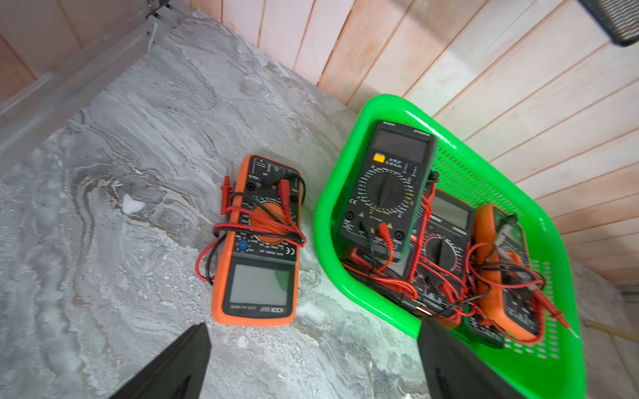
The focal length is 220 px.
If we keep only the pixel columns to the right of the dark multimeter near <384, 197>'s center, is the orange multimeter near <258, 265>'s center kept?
No

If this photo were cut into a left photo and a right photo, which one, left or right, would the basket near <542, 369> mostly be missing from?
Left

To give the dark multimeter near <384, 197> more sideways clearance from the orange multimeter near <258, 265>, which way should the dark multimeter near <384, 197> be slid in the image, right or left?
Right

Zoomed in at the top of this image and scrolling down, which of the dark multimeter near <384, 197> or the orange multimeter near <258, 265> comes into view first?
The dark multimeter

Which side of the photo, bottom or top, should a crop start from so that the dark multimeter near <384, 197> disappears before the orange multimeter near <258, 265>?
Top

